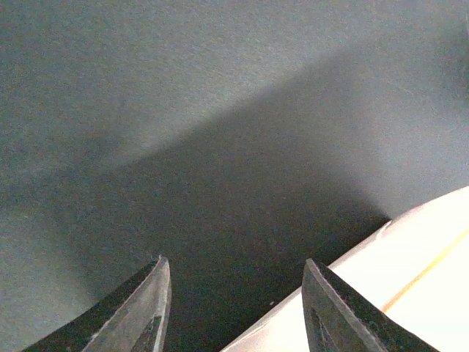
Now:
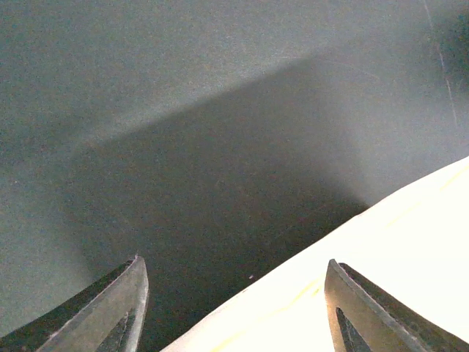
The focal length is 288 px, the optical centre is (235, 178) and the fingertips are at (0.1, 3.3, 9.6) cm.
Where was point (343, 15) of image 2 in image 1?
[372, 10]
